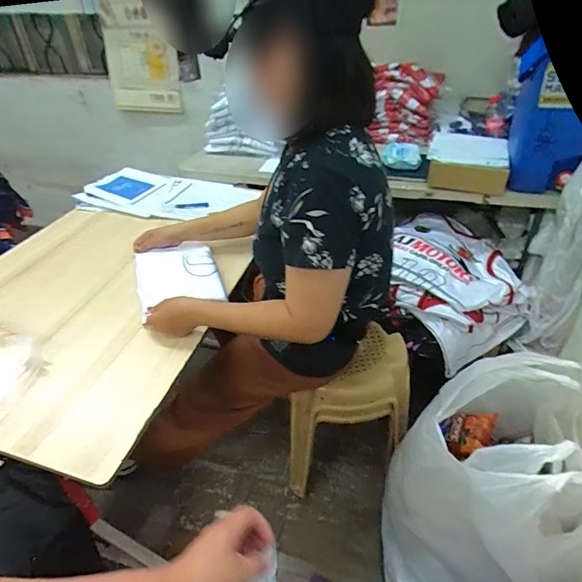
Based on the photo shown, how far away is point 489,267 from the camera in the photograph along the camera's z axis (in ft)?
3.90

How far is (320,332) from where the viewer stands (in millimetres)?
736

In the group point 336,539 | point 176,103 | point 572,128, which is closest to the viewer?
point 572,128

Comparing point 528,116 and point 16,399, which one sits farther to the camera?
point 528,116

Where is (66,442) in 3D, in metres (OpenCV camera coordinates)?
(-0.359, 0.242, 0.650)

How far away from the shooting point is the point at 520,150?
3.528 ft

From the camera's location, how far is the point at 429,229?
125.3 cm

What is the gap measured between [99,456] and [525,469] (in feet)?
2.18

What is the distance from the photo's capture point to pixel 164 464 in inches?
51.55

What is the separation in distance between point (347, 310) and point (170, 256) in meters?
0.48

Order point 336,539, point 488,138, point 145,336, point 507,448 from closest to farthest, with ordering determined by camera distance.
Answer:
point 507,448 < point 145,336 < point 336,539 < point 488,138

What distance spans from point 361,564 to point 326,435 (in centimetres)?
37.1

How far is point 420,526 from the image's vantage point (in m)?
0.86

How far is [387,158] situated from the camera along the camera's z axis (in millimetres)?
1258

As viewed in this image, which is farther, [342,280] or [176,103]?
[176,103]

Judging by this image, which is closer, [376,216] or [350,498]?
[376,216]

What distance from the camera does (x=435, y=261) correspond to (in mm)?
1127

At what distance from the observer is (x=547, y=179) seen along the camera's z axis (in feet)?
3.56

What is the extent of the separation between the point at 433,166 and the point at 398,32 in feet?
1.83

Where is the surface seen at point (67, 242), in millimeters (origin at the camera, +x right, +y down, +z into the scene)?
(-588, -128, 1066)

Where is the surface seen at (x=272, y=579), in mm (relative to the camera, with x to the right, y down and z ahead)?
(-48, 735, 1034)

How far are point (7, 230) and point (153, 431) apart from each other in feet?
2.78

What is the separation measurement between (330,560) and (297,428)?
35.2cm
